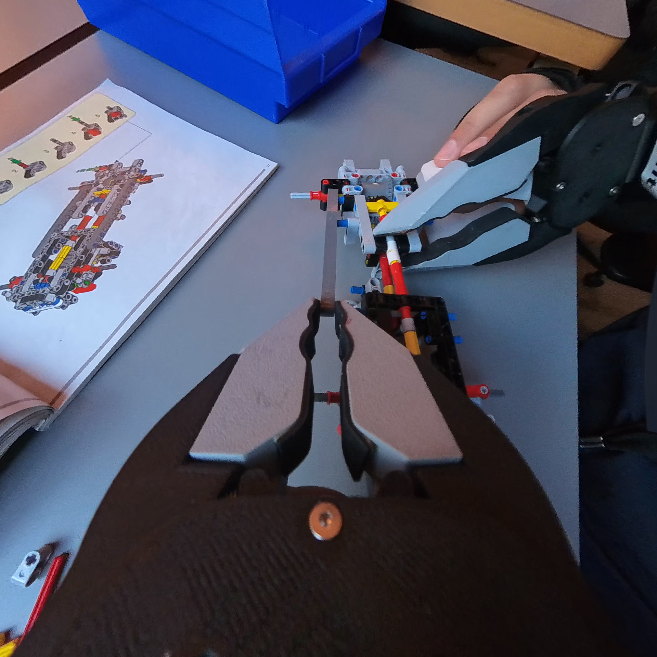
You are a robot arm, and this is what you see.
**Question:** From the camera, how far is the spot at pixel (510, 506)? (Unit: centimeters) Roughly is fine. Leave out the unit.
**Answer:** 6

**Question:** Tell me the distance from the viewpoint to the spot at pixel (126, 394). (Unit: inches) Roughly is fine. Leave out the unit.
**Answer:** 7

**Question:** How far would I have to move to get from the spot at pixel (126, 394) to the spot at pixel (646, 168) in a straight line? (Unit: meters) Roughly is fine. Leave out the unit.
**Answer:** 0.35

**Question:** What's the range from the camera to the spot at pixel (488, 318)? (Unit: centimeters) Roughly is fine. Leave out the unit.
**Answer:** 23

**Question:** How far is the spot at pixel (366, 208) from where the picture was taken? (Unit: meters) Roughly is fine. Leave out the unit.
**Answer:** 0.20

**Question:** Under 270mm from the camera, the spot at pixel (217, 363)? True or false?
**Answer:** True

